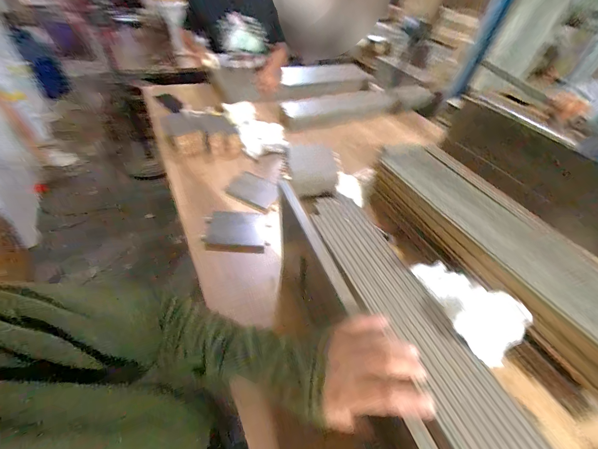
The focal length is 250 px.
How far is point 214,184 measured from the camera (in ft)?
2.593

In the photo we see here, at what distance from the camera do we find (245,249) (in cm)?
65.5

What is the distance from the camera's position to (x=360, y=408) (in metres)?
0.230

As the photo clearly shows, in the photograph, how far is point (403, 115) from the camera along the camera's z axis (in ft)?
4.055

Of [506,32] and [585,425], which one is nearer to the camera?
[585,425]

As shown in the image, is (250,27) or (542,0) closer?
(250,27)

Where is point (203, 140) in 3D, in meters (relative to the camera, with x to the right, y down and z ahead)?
(-0.324, -0.285, 0.861)

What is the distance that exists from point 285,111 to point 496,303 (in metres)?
1.015

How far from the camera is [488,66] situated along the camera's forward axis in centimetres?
206.1

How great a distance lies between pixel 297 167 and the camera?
2.596ft

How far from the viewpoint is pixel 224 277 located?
651 millimetres

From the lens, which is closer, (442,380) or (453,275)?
(442,380)

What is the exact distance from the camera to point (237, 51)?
1.194 metres

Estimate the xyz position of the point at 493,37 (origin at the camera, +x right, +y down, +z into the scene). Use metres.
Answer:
(1.554, -1.493, 2.032)

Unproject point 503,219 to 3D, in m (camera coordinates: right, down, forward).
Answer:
(0.515, -0.012, 0.639)

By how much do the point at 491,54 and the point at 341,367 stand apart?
2.776 meters

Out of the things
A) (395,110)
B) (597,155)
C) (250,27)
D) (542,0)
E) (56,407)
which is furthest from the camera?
(542,0)

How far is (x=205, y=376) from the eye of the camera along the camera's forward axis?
0.295 m

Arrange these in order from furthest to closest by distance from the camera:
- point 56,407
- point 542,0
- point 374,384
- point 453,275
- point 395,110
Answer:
point 542,0
point 395,110
point 453,275
point 374,384
point 56,407

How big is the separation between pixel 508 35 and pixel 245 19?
211.0 centimetres

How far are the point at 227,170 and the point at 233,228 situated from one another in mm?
253

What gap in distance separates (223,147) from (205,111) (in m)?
0.253

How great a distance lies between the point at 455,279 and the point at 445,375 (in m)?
0.204
